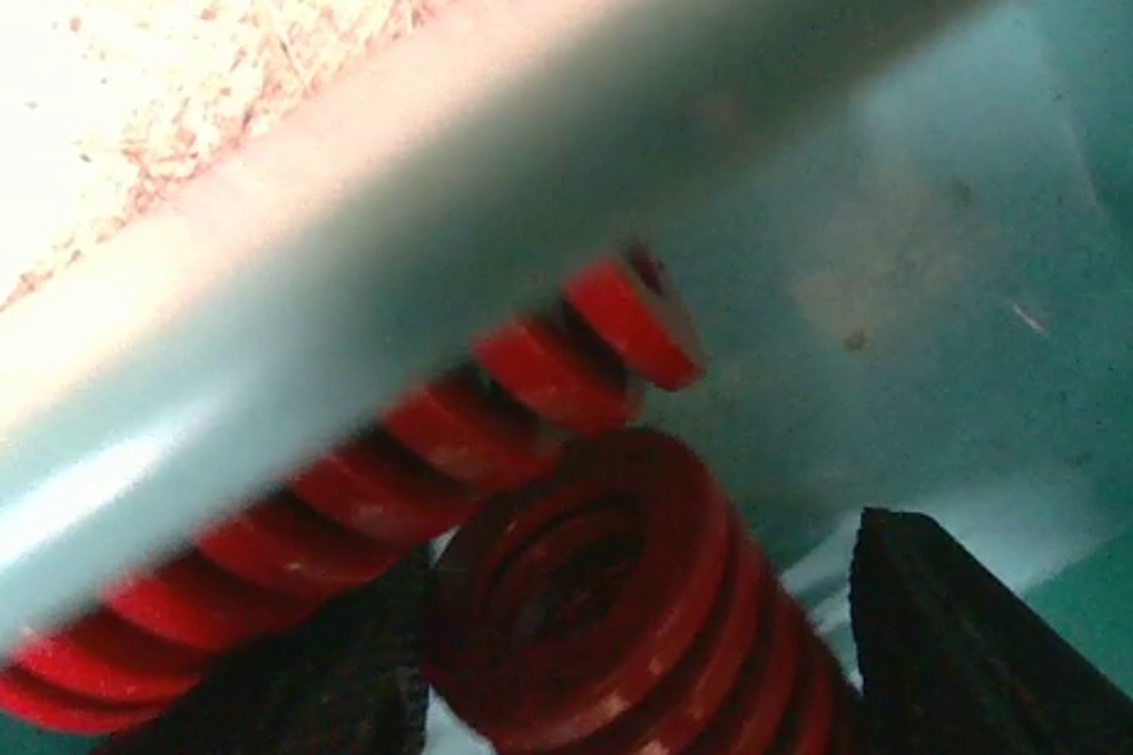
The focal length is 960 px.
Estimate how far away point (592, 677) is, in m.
0.078
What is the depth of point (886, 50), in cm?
8.7
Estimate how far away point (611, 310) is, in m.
0.074
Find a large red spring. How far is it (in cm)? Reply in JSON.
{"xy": [557, 373], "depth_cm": 7.0}
